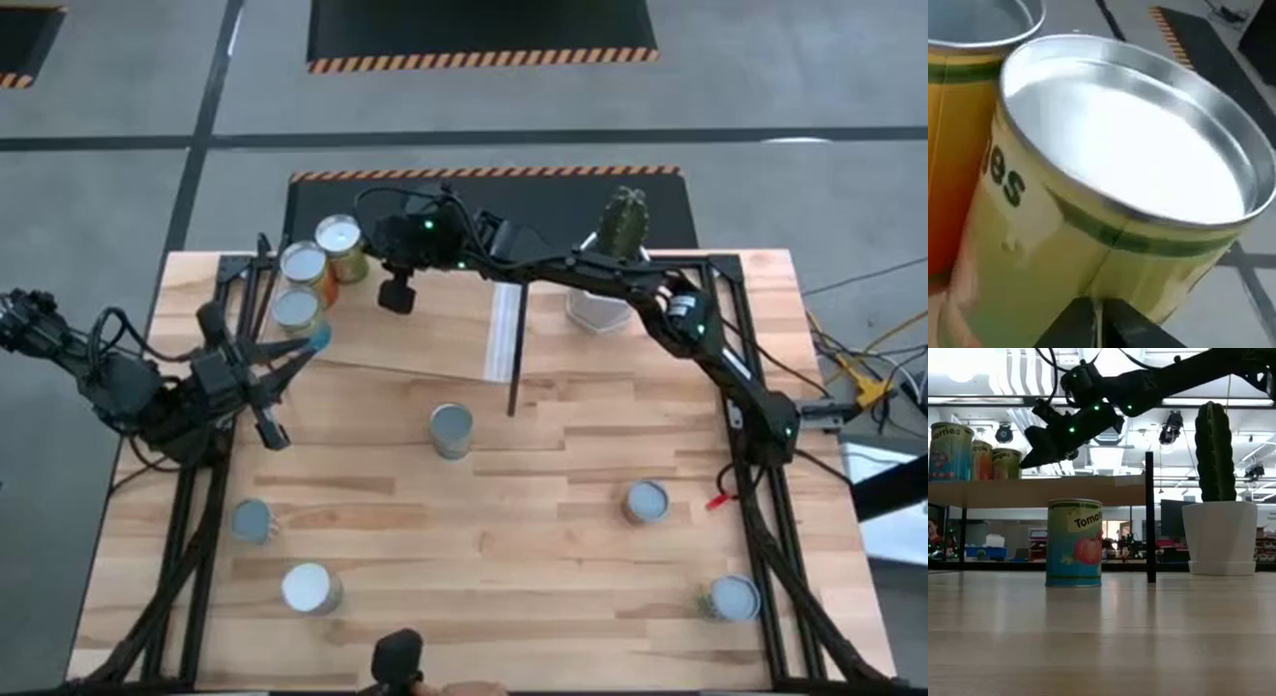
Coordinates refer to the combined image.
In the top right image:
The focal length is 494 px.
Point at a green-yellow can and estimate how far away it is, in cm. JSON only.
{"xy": [1101, 199], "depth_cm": 9.0}
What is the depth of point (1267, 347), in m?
1.562
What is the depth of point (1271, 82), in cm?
315.7
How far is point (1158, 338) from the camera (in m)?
0.084
